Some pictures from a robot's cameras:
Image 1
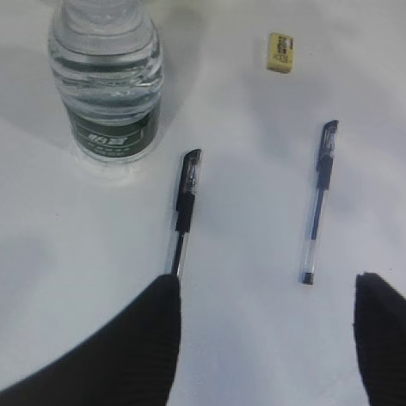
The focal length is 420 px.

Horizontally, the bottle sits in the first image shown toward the left.
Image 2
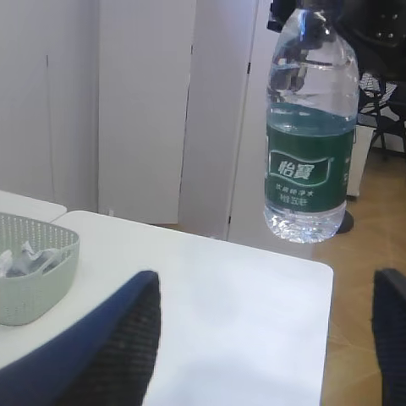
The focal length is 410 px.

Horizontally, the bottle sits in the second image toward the right.
